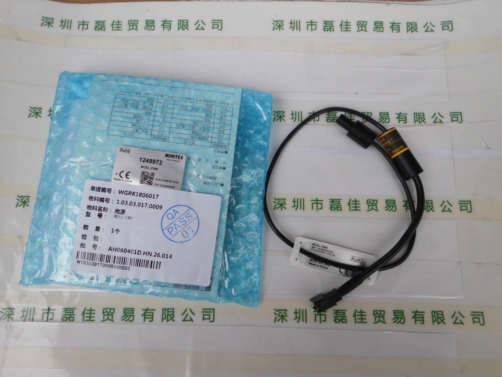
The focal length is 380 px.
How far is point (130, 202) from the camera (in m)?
0.256
